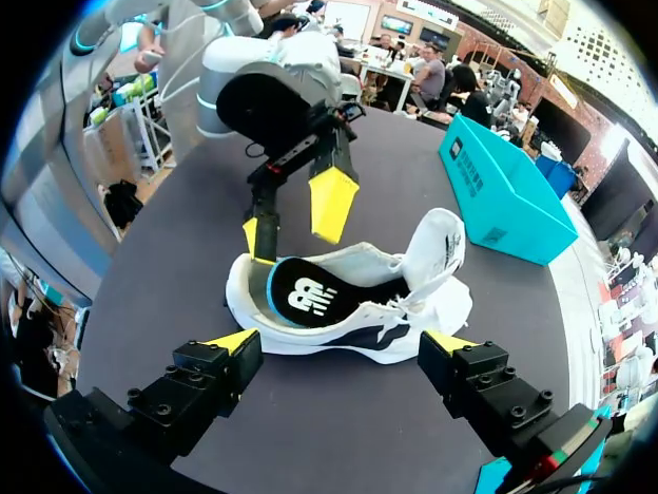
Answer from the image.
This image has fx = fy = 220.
From the camera's point of view, is the spot at column 202, row 84 more than 40cm away?
A: Yes B: No
B

depth of the spot at column 237, row 426
A: 17.1cm B: 46.5cm C: 28.2cm D: 10.3cm
A

Which is at less depth: the spot at column 293, row 240 or the spot at column 451, row 359?
A: the spot at column 451, row 359 B: the spot at column 293, row 240
A

how far away is the spot at column 333, row 133 from the camera in this shot
A: 28.0cm B: 89.2cm C: 49.9cm D: 15.7cm
D

Does the camera see the spot at column 505, row 174 at a greater distance than the spot at column 196, row 225?
A: No B: Yes
B

Measure how far the spot at column 293, row 240 and the spot at column 237, row 426 are from each other.
A: 4.2cm B: 7.7cm C: 14.2cm D: 26.2cm
D

